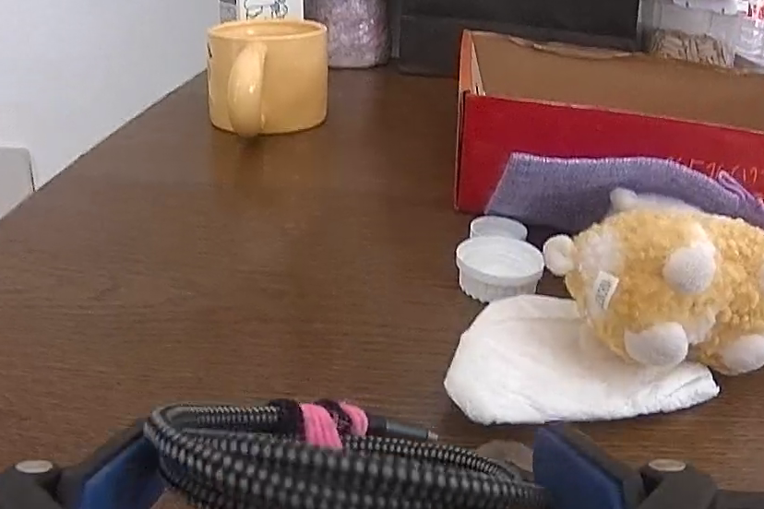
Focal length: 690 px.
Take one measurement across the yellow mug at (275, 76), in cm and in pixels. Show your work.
True span ~ 9.3 cm
Opposite edges: (207, 76), (328, 76)
Span in pixels = 328 - 207 = 121 px
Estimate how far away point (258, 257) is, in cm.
34.3
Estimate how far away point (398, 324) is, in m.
0.29
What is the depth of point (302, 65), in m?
0.50
